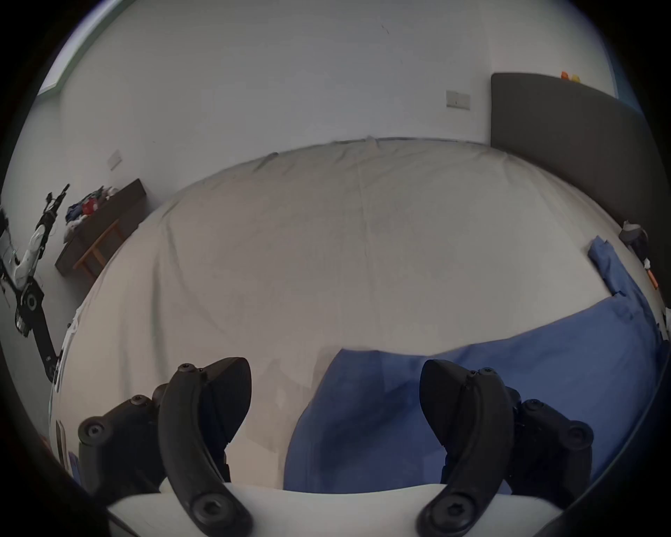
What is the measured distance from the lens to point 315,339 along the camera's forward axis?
0.528ft

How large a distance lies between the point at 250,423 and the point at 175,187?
1.344m

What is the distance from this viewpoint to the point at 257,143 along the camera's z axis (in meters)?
0.823

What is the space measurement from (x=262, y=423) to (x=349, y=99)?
1.108 metres

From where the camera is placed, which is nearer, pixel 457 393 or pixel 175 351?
pixel 457 393

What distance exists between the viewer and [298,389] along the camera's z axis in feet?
0.430

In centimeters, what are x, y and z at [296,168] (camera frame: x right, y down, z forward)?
(-12.7, -32.1, 57.5)

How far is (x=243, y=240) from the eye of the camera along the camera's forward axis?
11.72 inches

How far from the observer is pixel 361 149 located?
661 millimetres

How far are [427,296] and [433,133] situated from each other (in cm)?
110.1

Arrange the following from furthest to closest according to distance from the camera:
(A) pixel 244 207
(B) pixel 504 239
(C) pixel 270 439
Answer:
(A) pixel 244 207 > (B) pixel 504 239 > (C) pixel 270 439

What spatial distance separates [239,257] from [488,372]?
297 mm

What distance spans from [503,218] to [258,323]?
0.391 meters

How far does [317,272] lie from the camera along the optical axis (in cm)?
22.1

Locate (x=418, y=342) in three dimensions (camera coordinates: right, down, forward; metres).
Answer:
(0.067, 0.059, 0.145)

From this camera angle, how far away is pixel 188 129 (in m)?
0.682

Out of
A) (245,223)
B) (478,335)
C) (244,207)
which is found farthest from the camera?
(244,207)

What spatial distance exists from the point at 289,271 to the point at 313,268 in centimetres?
2.8

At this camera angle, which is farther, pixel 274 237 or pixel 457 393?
pixel 274 237

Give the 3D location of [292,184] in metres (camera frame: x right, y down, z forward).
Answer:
(-0.109, -0.213, 0.461)

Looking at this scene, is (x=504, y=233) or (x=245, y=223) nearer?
(x=504, y=233)

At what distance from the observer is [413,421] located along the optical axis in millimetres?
102

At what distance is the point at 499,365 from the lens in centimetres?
11.3
